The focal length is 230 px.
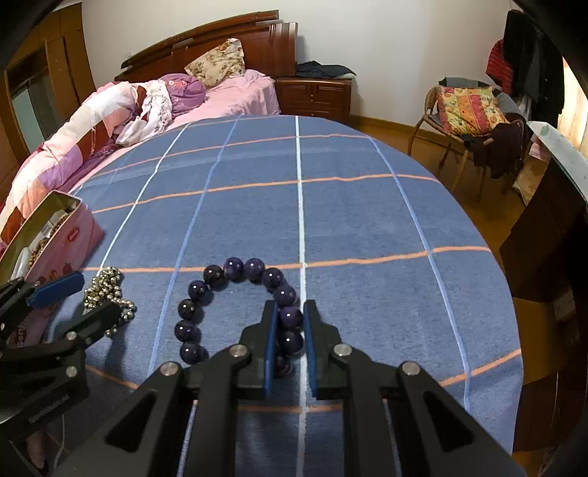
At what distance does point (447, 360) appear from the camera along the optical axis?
0.295ft

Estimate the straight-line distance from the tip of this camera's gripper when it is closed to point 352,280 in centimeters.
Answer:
4.4

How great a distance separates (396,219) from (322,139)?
14.3 cm

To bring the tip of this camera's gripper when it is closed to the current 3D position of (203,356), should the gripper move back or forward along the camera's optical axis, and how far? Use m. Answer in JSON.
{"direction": "back", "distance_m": 0.018}

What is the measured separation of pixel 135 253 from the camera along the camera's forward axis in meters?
0.166

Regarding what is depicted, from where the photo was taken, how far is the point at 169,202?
0.201 metres

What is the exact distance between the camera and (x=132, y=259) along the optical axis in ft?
0.530

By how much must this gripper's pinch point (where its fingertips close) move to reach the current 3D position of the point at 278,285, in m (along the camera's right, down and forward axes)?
(-0.006, -0.015, 0.006)

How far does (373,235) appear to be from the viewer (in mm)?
155

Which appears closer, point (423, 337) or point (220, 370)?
point (220, 370)

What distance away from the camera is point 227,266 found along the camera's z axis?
0.460 ft

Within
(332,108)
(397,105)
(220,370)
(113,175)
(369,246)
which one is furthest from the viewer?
(397,105)

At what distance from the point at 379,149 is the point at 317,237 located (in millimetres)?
150

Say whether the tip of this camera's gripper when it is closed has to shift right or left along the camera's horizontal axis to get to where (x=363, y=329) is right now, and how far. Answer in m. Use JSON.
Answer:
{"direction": "right", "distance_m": 0.042}

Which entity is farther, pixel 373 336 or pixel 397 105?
pixel 397 105

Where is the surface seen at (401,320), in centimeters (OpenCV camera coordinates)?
(6.7, 4.0, 11.4)

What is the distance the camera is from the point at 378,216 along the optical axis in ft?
0.540

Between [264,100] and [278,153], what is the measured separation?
4.073 ft

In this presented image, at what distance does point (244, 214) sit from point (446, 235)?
165 mm

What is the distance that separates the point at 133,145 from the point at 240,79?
90.6 cm

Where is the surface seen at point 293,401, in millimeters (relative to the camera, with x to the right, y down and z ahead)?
(3, 77, 97)

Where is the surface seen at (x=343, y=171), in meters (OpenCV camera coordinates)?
(0.055, -0.076, 0.202)

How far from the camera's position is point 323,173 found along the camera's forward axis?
203 millimetres

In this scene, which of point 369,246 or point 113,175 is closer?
point 369,246

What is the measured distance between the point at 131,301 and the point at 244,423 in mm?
119

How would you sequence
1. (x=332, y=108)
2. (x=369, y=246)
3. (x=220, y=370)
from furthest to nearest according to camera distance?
(x=332, y=108)
(x=369, y=246)
(x=220, y=370)

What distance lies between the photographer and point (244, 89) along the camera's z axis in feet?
3.589
